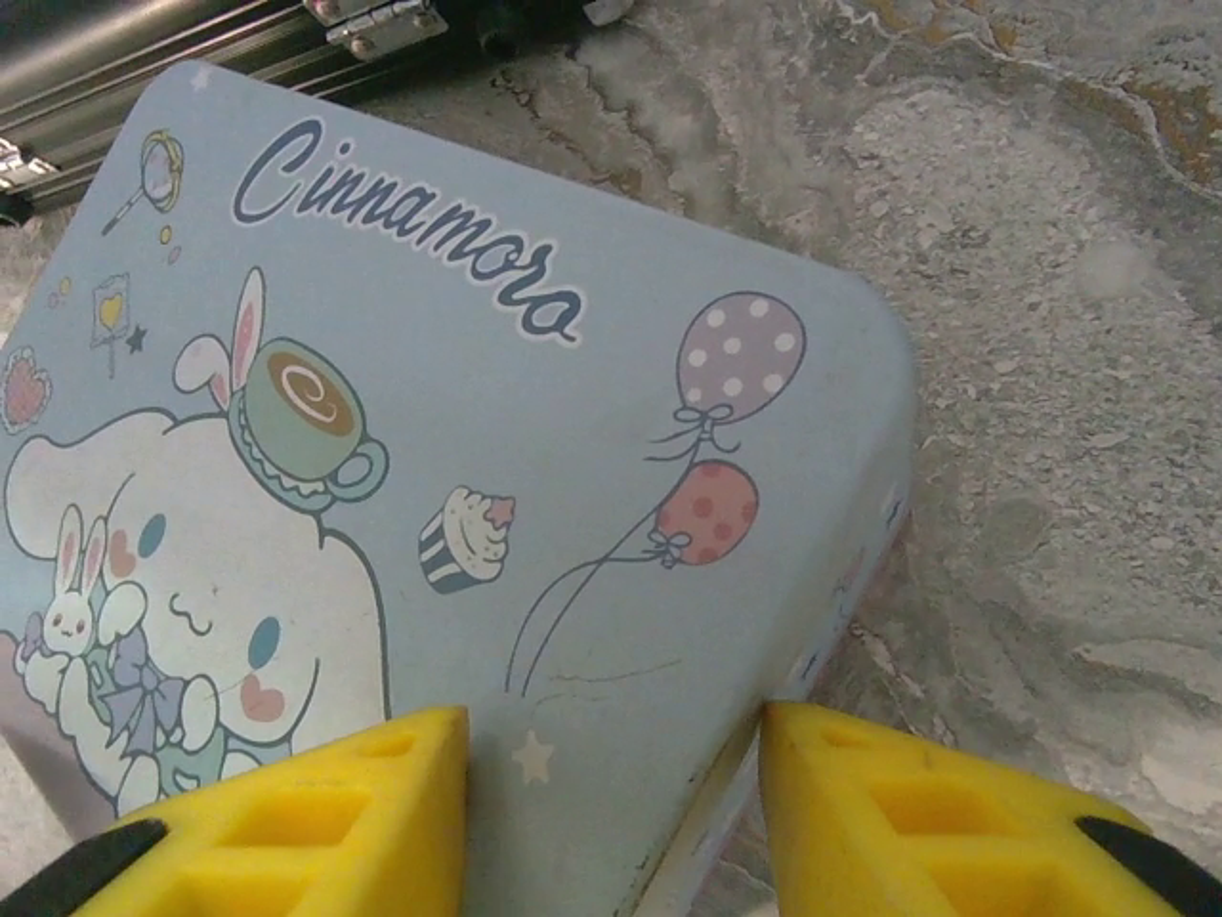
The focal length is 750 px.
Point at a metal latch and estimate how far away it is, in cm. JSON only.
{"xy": [375, 29], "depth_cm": 20.0}
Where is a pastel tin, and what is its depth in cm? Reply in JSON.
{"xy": [392, 419], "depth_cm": 11.0}
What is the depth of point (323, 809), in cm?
7.2
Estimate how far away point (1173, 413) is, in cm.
13.6
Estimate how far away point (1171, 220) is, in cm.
14.3
